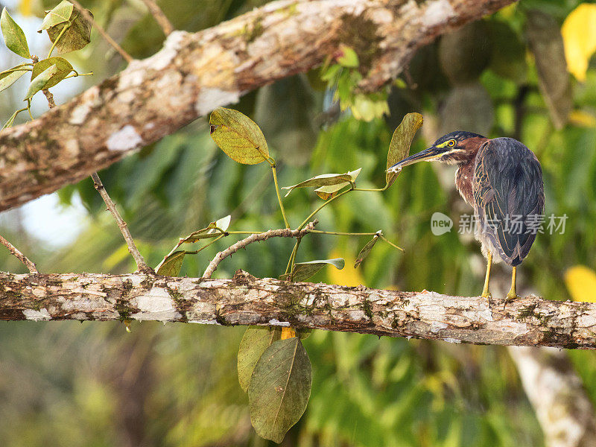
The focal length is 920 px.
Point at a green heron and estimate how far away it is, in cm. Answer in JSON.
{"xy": [494, 192], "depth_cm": 105.2}
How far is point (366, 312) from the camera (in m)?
1.100
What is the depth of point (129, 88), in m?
1.599
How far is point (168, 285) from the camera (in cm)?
109.7
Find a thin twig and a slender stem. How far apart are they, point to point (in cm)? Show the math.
Thin twig: at (256, 238), depth ≈ 108.6 cm
Slender stem: at (121, 226), depth ≈ 109.5 cm
Offset across the image ≈ 16.1 cm
Depth offset = 109.5 - 108.6 = 0.9 cm
Distance = sqrt(offset across the image^2 + depth offset^2) = sqrt(16.1^2 + 0.9^2) = 16.1 cm
